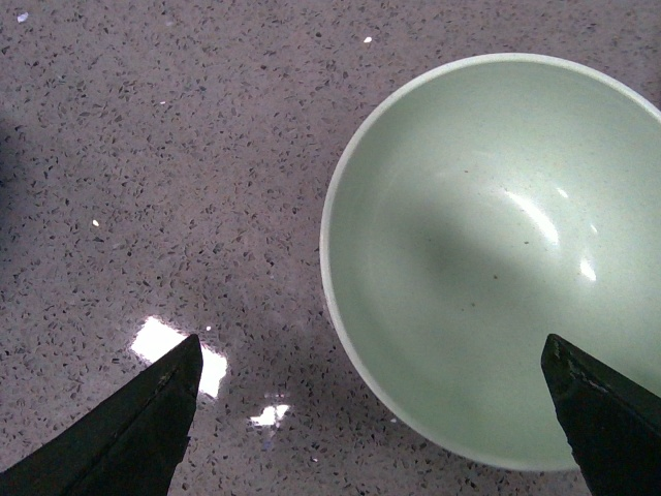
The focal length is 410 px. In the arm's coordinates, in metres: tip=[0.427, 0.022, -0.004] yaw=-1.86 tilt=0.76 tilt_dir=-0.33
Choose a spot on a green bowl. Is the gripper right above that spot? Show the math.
Green bowl: at (492, 219)
Spot straight below the gripper: (356, 346)
Offset right in the picture ≈ 0.065 m
Offset up in the picture ≈ 0.055 m
Picture right, in the arm's axes = (cos(yaw), sin(yaw)) = (cos(-1.86), sin(-1.86)) = (-0.285, -0.958)
Picture up, in the arm's axes = (-sin(yaw), cos(yaw)) = (0.958, -0.285)
Move = offset right · picture right + offset up · picture up = 0.065 · (-0.285, -0.958) + 0.055 · (0.958, -0.285) = (0.034, -0.078) m
Goal = tip + move = (0.427, 0.022) + (0.034, -0.078) = (0.461, -0.056) m
Distance to move = √(0.034² + (-0.078)²) = 0.085 m
Lined up (within 0.02 m)? 0.085 ≥ 0.02, so no
